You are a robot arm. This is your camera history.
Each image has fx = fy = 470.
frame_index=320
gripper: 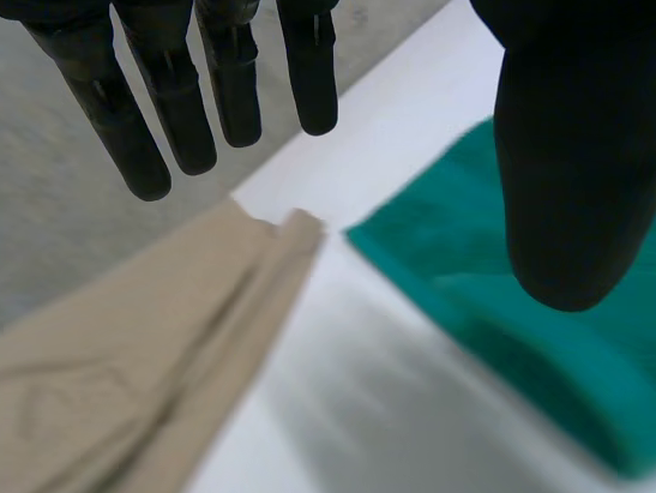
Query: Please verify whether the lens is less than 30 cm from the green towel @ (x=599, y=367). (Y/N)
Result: Y
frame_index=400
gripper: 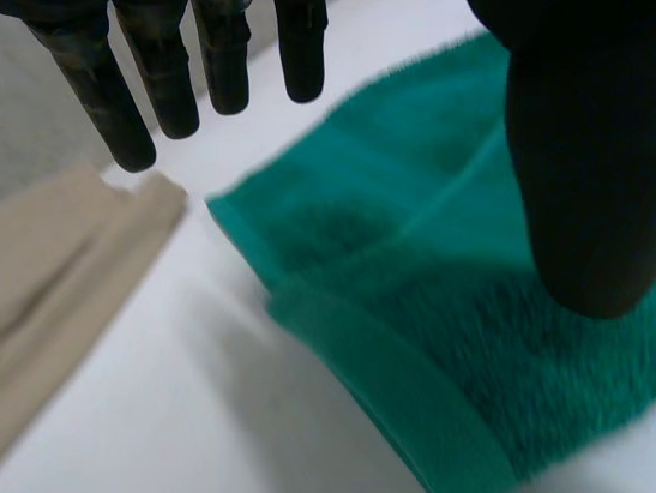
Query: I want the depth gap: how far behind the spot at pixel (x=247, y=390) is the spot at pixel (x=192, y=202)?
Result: Around 16.7 cm, I think.
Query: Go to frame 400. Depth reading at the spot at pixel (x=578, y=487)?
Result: Estimated at 11.3 cm.
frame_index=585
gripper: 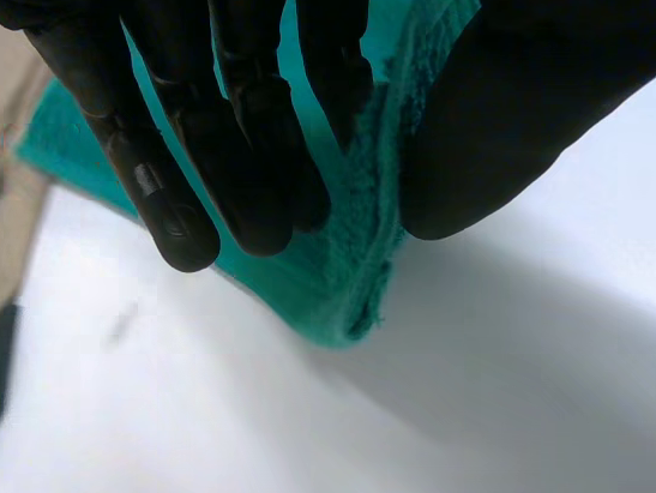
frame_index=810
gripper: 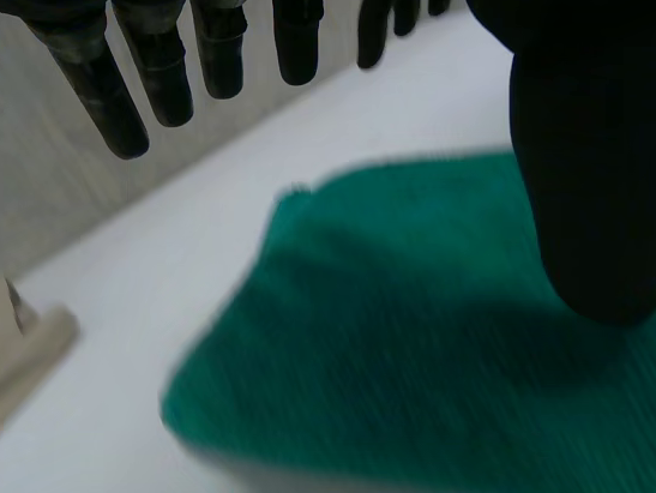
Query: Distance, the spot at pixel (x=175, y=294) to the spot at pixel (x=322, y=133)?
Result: They're about 27.7 cm apart.
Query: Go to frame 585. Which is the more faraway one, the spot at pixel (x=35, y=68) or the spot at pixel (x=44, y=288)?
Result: I'd go with the spot at pixel (x=35, y=68).
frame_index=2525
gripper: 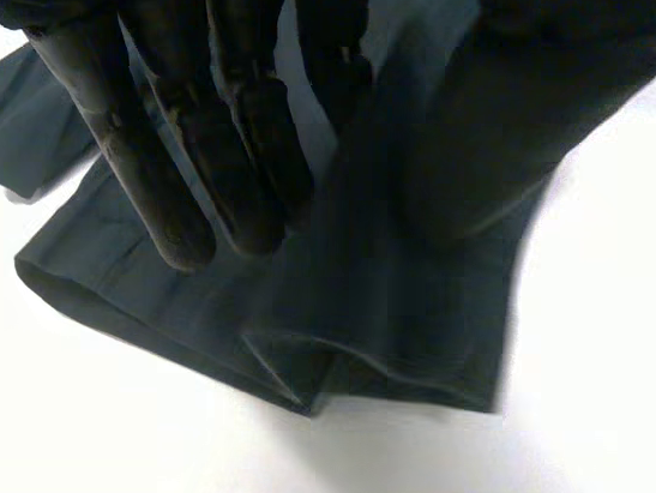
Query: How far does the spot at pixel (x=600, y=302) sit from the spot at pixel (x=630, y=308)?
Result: About 1.2 cm, straight-line.
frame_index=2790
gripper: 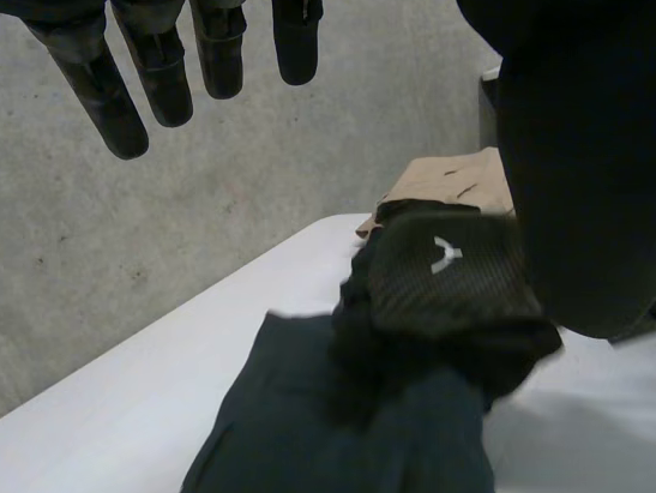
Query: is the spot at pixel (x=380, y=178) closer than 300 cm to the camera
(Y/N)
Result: Y
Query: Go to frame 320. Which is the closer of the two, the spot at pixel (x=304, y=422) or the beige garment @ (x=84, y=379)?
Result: The spot at pixel (x=304, y=422) is closest.
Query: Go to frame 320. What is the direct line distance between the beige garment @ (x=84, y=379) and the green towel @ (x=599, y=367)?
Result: 33.3 cm or so.
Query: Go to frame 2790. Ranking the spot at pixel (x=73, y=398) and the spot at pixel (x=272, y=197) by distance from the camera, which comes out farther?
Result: The spot at pixel (x=272, y=197) is farther.
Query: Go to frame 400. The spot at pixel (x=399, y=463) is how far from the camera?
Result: It's 13.5 cm away.
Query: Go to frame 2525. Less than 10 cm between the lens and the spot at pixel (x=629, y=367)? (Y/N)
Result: N
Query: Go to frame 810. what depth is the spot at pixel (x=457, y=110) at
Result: Looks like 42.2 cm.
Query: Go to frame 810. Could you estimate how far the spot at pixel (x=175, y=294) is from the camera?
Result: Roughly 34.5 cm from the viewpoint.
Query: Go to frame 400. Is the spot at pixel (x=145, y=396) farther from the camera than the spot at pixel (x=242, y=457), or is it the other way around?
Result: The spot at pixel (x=145, y=396).
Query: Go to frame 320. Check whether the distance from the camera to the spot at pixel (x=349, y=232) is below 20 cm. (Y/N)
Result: N
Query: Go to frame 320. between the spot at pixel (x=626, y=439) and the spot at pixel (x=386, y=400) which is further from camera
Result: the spot at pixel (x=386, y=400)
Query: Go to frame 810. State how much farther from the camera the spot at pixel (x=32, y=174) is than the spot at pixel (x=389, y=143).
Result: The spot at pixel (x=32, y=174) is farther by 15.9 cm.
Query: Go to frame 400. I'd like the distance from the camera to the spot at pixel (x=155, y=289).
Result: Depth: 27.5 cm.
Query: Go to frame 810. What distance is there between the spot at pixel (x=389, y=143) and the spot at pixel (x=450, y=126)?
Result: Straight line: 5.4 cm.
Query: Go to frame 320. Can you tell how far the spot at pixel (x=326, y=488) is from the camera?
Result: About 22.8 cm.
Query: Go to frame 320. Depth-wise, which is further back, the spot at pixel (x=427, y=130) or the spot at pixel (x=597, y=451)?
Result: That's the spot at pixel (x=427, y=130).
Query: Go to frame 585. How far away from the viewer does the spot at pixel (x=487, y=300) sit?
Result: About 20.2 cm from the camera.
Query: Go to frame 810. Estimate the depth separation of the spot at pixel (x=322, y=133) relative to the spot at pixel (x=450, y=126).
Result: Something like 14.2 cm.
